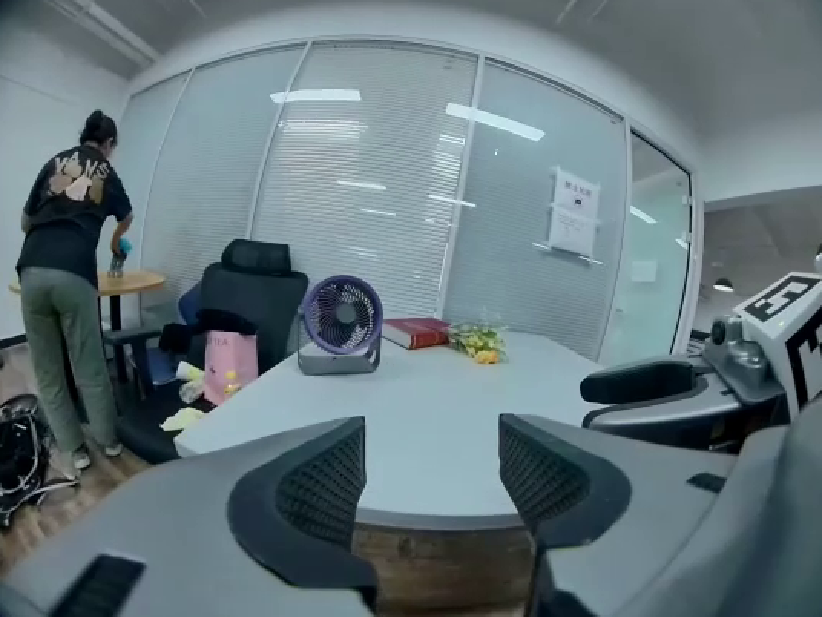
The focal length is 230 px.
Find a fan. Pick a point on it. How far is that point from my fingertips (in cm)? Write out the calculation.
Where the fingertips would meet: pixel (450, 416), depth ≈ 11.0 cm
Fan: pixel (342, 309), depth ≈ 42.7 cm
Forward = object depth - fingertip depth = 42.7 - 11.0 = 31.7 cm
Right of the fingertips ≈ -18.4 cm
Down from the fingertips ≈ -5.5 cm
Total distance = √(forward² + right² + down²) = √(31.7² + (-18.4)² + (-5.5)²) = 37.1 cm
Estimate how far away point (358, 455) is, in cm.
8.3
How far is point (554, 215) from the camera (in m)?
1.188
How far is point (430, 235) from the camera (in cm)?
114.9
